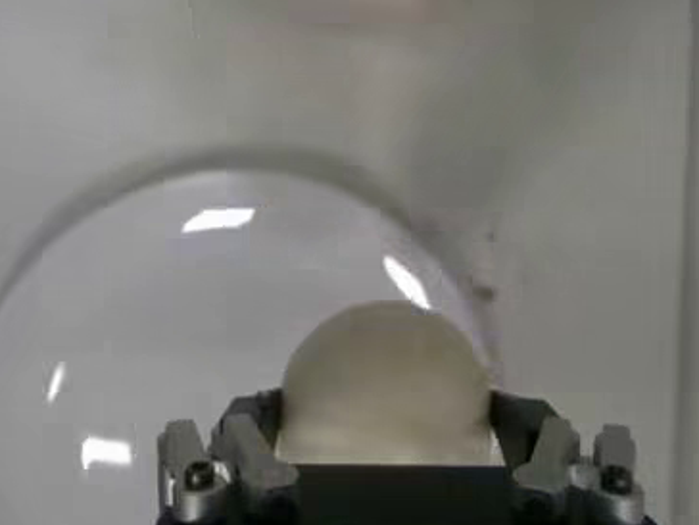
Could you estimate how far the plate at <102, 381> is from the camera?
Roughly 37.6 centimetres.
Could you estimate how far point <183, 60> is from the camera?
Roughly 40.9 centimetres.
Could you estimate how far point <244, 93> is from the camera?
Roughly 41.4 centimetres.
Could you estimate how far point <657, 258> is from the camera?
Roughly 45.5 centimetres.
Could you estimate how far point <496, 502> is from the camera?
Roughly 15.2 centimetres.
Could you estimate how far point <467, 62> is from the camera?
Roughly 44.2 centimetres.
